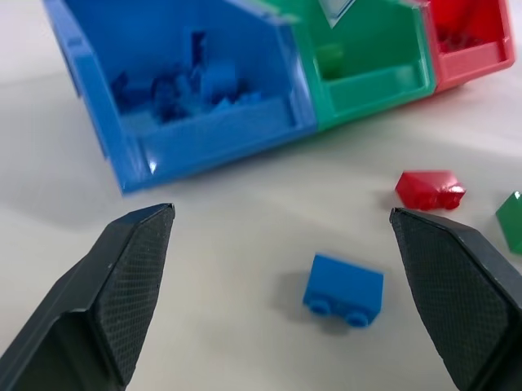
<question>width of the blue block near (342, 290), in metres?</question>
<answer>From the image, the width of the blue block near (342, 290) is estimated at 0.031 metres.</answer>
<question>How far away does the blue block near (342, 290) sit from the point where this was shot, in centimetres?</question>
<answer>The estimated depth of the blue block near (342, 290) from the camera is 13.5 centimetres.</answer>
